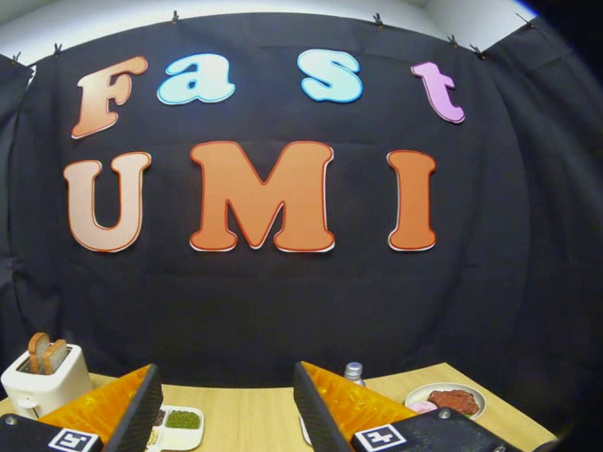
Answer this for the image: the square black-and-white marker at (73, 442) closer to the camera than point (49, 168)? yes
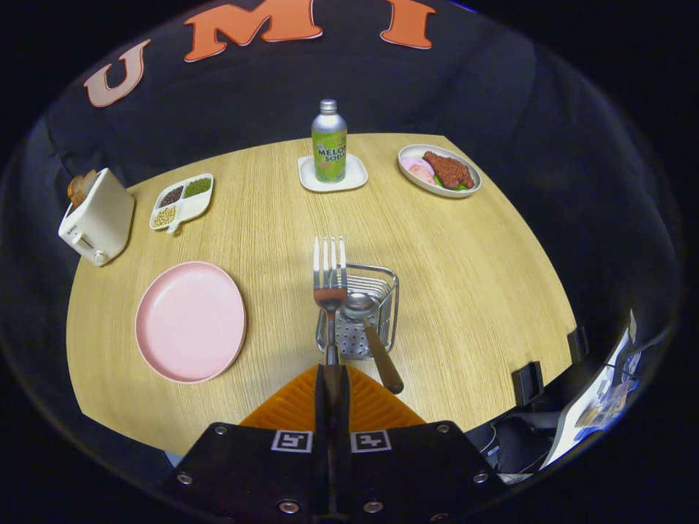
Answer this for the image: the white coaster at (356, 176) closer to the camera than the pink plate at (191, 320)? no
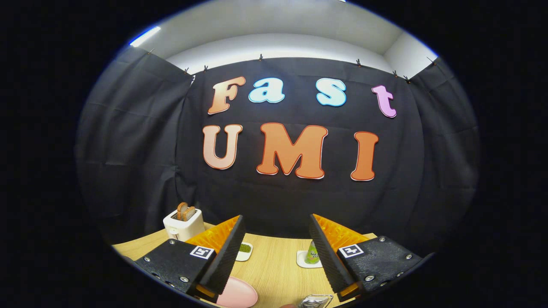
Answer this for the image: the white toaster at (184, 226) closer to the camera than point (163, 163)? yes
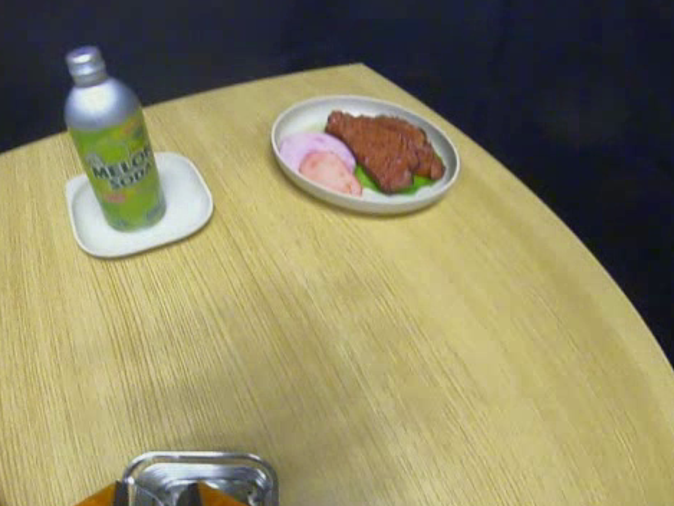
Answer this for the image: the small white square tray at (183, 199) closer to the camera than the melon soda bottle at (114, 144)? no
